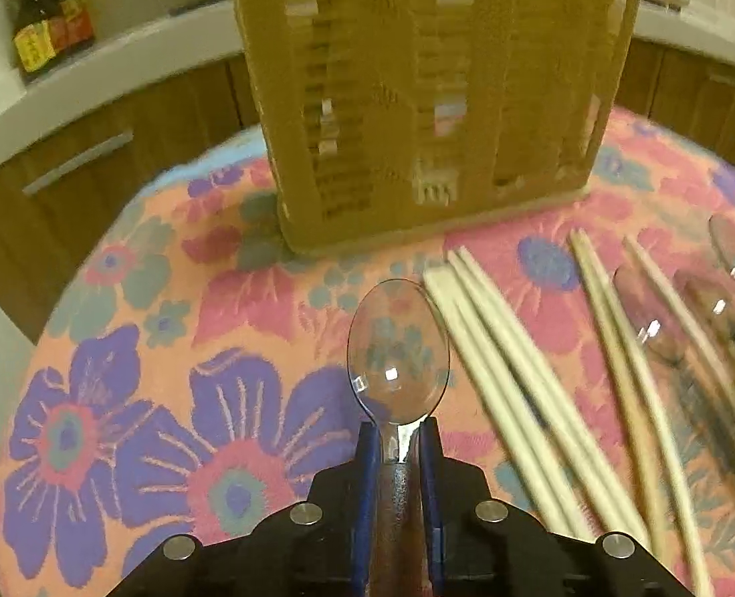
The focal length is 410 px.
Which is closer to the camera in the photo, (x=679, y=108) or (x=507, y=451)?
(x=507, y=451)

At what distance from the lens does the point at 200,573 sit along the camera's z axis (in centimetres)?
6.1

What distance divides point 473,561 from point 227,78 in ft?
1.33

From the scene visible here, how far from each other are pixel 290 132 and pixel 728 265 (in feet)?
0.84

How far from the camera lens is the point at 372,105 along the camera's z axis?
0.15 metres

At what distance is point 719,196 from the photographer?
230mm

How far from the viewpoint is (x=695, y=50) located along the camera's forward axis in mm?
403

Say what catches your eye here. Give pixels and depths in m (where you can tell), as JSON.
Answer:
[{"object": "floral tablecloth", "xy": [134, 426], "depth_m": 0.147}, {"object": "tan slotted utensil basket", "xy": [435, 91], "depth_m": 0.150}, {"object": "clear plastic spoon", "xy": [398, 352]}]

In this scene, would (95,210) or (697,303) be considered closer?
(697,303)

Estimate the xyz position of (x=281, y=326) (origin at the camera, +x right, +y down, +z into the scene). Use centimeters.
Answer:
(-3.7, 1.2, 17.5)

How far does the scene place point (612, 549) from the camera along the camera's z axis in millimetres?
57

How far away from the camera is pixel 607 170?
0.803 feet

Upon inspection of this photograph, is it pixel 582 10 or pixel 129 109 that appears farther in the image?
pixel 129 109

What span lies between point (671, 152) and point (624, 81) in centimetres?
28.4

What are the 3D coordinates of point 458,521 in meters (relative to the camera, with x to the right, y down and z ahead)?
(0.019, 0.047, 0.075)

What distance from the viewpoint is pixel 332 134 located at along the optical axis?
15.6cm

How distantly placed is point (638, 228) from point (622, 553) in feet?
0.68

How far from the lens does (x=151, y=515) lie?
0.12 meters
